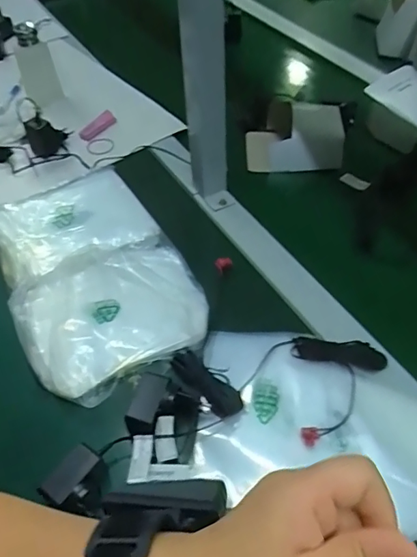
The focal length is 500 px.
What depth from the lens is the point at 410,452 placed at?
48.5 cm

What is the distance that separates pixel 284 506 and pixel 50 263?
0.49 m

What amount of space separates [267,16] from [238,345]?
2.949ft

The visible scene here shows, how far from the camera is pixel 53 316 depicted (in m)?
0.59

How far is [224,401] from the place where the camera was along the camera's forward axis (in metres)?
0.51

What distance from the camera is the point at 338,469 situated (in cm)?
22.2

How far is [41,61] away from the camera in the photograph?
0.90 m

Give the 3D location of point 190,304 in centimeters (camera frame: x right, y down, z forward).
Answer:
(-2.2, 3.0, 58.6)

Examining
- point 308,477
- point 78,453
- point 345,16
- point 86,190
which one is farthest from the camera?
point 345,16

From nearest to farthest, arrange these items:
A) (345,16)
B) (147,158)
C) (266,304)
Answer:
(266,304)
(147,158)
(345,16)

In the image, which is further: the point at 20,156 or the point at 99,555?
the point at 20,156

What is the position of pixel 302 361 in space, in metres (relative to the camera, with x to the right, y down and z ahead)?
(0.104, 0.092, 0.553)

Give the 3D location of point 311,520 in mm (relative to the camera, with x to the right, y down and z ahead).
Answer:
(45, 105, 216)

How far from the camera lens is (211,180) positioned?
75.2 cm

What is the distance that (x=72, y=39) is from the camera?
42.77 inches

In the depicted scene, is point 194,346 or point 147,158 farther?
point 147,158

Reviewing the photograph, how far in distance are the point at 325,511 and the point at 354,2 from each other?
4.274ft

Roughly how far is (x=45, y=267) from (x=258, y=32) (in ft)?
2.67

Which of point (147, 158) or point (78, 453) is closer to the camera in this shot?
point (78, 453)

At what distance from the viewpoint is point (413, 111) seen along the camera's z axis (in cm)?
80.5

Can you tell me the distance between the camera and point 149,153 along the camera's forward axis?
0.83 meters

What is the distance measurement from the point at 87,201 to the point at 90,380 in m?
0.28

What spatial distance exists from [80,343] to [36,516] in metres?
0.28
